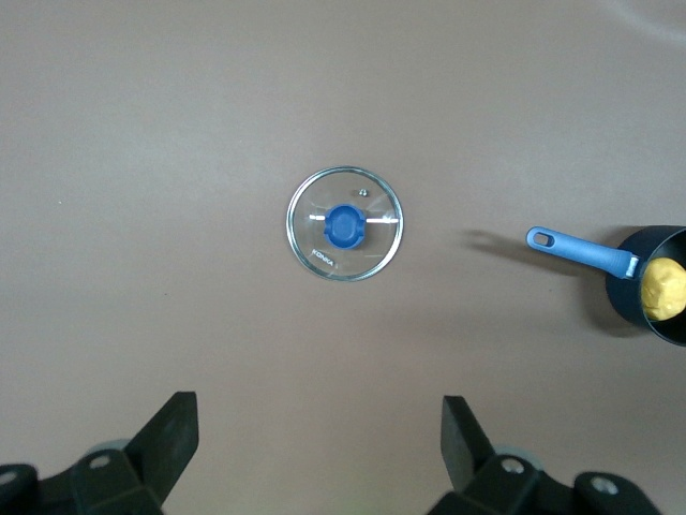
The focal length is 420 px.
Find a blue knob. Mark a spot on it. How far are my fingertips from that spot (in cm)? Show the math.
Where the fingertips would meet: at (320, 419), depth: about 16.4 cm
Blue knob: at (344, 220), depth: about 56.9 cm
Forward = object depth - fingertip depth = 56.9 - 16.4 = 40.5 cm
Right of the fingertips: about 0.8 cm
Down from the fingertips: about -11.9 cm
Total distance = sqrt(forward^2 + right^2 + down^2) = sqrt(40.5^2 + 0.8^2 + (-11.9)^2) = 42.2 cm
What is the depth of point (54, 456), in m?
0.670
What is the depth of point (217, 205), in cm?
62.2
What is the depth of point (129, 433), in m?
0.667
